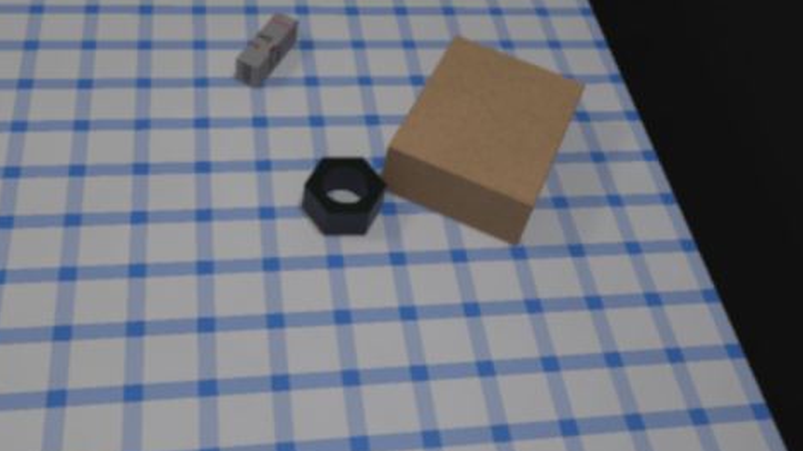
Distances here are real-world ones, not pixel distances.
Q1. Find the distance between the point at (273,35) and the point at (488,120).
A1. 5.7 inches.

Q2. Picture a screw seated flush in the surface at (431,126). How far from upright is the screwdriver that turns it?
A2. 0 degrees.

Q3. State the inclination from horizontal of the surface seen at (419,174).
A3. 90 degrees.

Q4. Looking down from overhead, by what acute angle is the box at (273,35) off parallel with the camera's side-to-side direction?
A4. 67 degrees.

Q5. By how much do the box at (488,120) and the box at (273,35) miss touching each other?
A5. 3.8 inches.

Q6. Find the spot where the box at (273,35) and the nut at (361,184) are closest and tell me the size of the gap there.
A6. 3.1 inches.

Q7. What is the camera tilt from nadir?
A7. 38 degrees.

